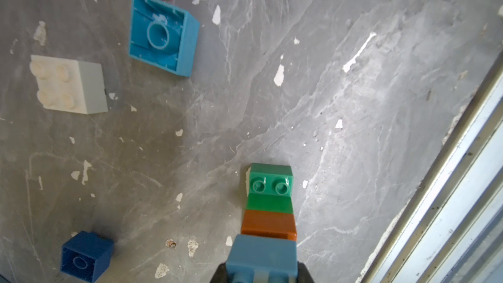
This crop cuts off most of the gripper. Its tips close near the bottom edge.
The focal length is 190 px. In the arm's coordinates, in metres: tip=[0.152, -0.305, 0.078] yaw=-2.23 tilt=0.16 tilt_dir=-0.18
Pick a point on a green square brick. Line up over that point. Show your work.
Green square brick: pixel (269, 205)
Where the gripper would land: (257, 274)
Offset right in the image ~ 0.006 m
Offset up in the image ~ 0.016 m
Image right, in the arm's axes = (cos(yaw), sin(yaw)) = (cos(-2.23), sin(-2.23)) = (-0.612, -0.790)
Image up, in the arm's axes = (-sin(yaw), cos(yaw)) = (0.790, -0.612)
Move = offset right * image right + offset up * image up = 0.006 * (-0.612, -0.790) + 0.016 * (0.790, -0.612) = (0.009, -0.015) m
Target = tip + move = (0.152, -0.305) + (0.009, -0.015) = (0.161, -0.320) m
Length of the move = sqrt(0.009**2 + (-0.015)**2) = 0.017 m
Lined up before the move (within 0.02 m)? 0.017 < 0.02, so yes
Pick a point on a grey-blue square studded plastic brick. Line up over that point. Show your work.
Grey-blue square studded plastic brick: pixel (263, 256)
Where the gripper would land: (257, 274)
Offset right in the image ~ 0.003 m
Offset up in the image ~ 0.014 m
Image right, in the arm's axes = (cos(yaw), sin(yaw)) = (cos(-2.23), sin(-2.23)) = (-0.612, -0.790)
Image up, in the arm's axes = (-sin(yaw), cos(yaw)) = (0.790, -0.612)
Move = offset right * image right + offset up * image up = 0.003 * (-0.612, -0.790) + 0.014 * (0.790, -0.612) = (0.009, -0.011) m
Target = tip + move = (0.152, -0.305) + (0.009, -0.011) = (0.161, -0.316) m
Length of the move = sqrt(0.009**2 + (-0.011)**2) = 0.014 m
Lined up before the move (within 0.02 m)? 0.014 < 0.02, so yes
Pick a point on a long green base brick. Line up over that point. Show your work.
Long green base brick: pixel (269, 181)
Where the gripper would land: (257, 274)
Offset right in the image ~ 0.005 m
Offset up in the image ~ 0.025 m
Image right, in the arm's axes = (cos(yaw), sin(yaw)) = (cos(-2.23), sin(-2.23)) = (-0.612, -0.790)
Image up, in the arm's axes = (-sin(yaw), cos(yaw)) = (0.790, -0.612)
Move = offset right * image right + offset up * image up = 0.005 * (-0.612, -0.790) + 0.025 * (0.790, -0.612) = (0.017, -0.019) m
Target = tip + move = (0.152, -0.305) + (0.017, -0.019) = (0.169, -0.324) m
Length of the move = sqrt(0.017**2 + (-0.019)**2) = 0.025 m
Lined up before the move (within 0.02 m)? 0.025 >= 0.02, so no
